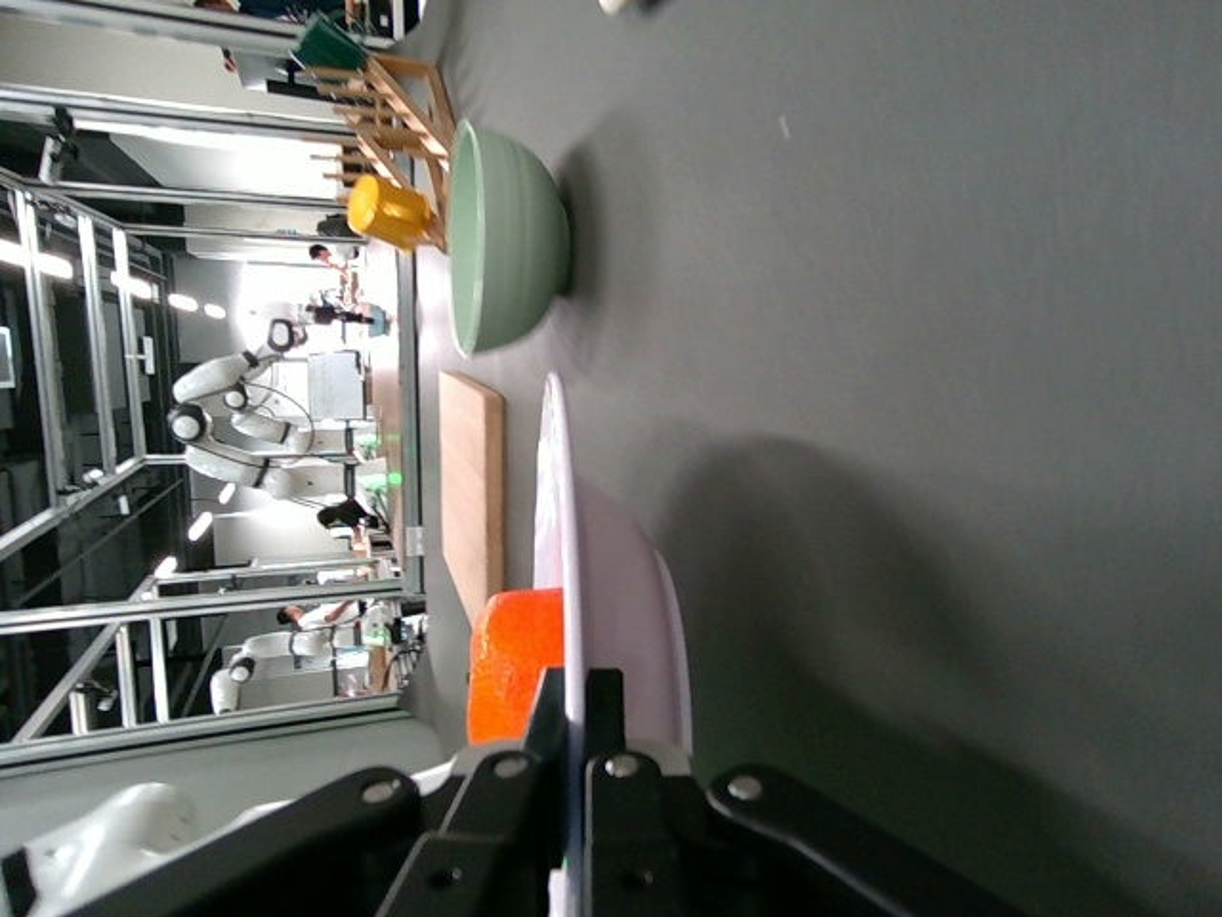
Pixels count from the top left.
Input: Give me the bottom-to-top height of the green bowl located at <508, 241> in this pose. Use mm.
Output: 55 mm
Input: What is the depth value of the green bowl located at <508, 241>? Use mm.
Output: 388 mm
